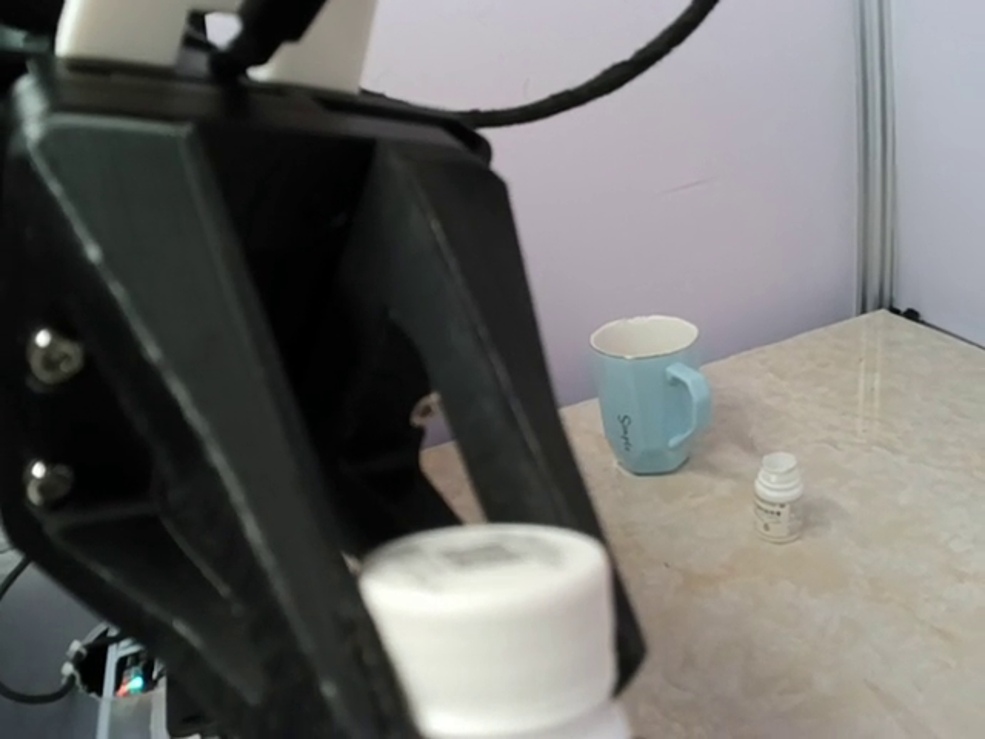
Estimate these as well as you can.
### Assuming identical actual sizes, which would cover more pixels: the small white bottle @ (777, 484) or the white round cap @ (494, 616)?
the white round cap

### If someone pokes the right side of the white round cap @ (494, 616) from the camera's perspective, does it slide farther or closer with respect to the small white bottle @ (777, 484)?
farther

### Does the white round cap @ (494, 616) fail to be farther from the camera than the small white bottle @ (777, 484)?
yes

### In a mirror-image copy of this photo, is the white round cap @ (494, 616) to the right or left of the small white bottle @ (777, 484)?
right

